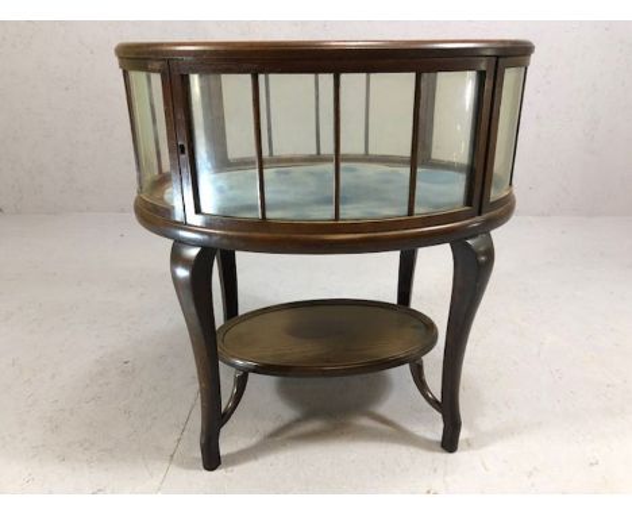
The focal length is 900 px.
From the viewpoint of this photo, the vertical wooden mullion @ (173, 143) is 57.4 inches away.
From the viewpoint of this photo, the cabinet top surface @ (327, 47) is 52.5 inches away.
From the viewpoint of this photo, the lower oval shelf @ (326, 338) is 72.7 inches away.
